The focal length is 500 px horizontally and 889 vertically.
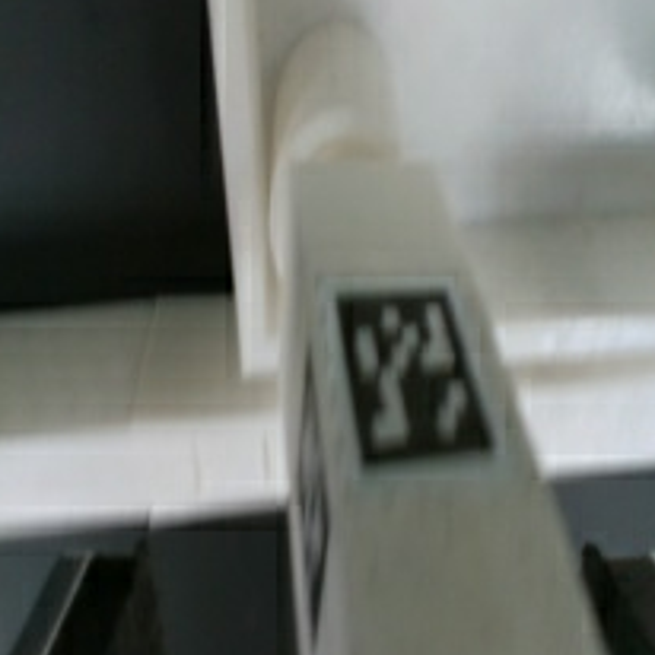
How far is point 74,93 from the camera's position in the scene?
0.134 metres

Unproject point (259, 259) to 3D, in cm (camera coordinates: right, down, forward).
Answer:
(-1.6, -0.9, 12.0)

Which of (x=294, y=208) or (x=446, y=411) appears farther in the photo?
(x=294, y=208)

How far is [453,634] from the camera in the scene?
61 mm

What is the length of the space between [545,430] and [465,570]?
0.308ft

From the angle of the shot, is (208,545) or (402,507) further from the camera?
(208,545)

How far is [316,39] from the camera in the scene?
127 mm

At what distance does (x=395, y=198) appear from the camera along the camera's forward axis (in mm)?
100

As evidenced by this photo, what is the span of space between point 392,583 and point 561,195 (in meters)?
0.115

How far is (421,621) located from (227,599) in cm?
17.9

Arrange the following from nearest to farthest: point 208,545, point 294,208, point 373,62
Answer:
point 294,208 → point 373,62 → point 208,545

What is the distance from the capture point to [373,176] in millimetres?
103

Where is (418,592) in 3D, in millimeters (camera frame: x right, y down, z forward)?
(11, 19, 63)

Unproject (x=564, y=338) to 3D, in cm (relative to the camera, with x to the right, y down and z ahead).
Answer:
(6.4, 0.2, 13.6)

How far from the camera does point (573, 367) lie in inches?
5.47

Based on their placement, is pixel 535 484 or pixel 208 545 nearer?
pixel 535 484

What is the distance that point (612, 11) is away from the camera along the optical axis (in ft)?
0.428

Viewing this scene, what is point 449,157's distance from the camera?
5.69 inches

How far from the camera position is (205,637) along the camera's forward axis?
0.768 feet

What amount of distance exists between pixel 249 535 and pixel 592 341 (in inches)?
5.30

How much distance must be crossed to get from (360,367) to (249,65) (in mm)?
55

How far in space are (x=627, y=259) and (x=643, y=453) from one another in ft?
0.112

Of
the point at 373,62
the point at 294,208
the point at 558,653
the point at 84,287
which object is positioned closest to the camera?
the point at 558,653
